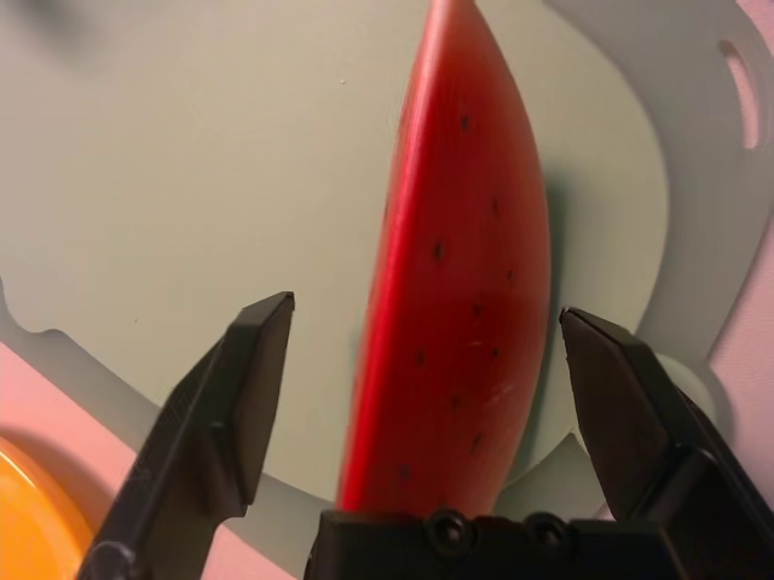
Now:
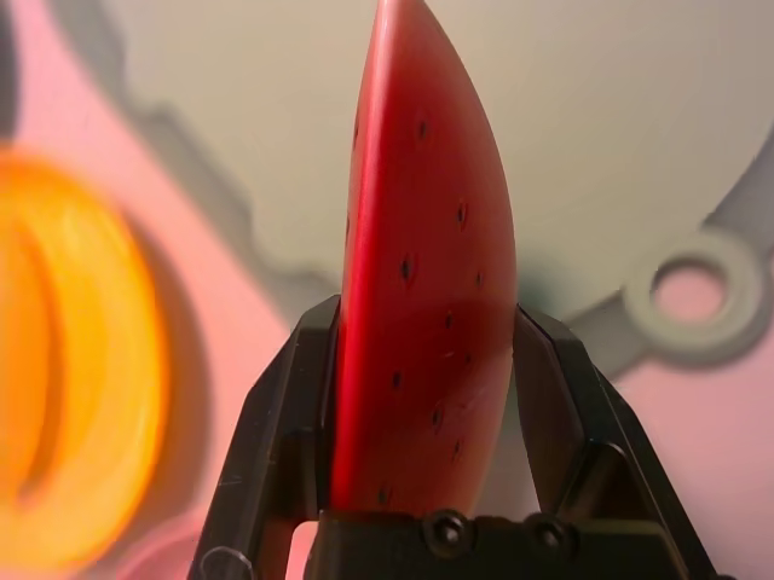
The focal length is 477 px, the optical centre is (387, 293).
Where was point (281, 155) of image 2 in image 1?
[190, 344]
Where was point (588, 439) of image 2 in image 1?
on the gripper
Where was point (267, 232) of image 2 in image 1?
hidden
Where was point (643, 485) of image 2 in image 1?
on the gripper
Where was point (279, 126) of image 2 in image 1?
[181, 314]
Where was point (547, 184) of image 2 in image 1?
hidden
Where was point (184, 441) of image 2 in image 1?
out of view
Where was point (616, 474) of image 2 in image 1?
on the gripper
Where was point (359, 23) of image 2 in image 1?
[233, 196]
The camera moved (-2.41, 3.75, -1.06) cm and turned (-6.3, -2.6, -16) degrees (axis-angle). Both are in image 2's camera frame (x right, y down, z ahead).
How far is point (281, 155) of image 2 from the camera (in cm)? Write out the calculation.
In image 1: (190, 344)
Lens distortion: small
Without the rotation = (190, 344) rotated by (6.3, 2.6, 16) degrees = (215, 239)
Parallax in y = 239 - 155 = 84 px
Pixels from centre = 239 - 293 = -54 px
Depth = (focal length * move down - pixels from centre * move ahead) / parallax = (477 * 3.75 - (-54) * (-1.06)) / 84 = (1788.75 - 57.24) / 84 = 1731.51 / 84 = 20.6 cm
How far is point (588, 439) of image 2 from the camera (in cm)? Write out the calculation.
In image 1: it moves with the camera, so can't triangulate
Estimated depth ~ 8.3 cm
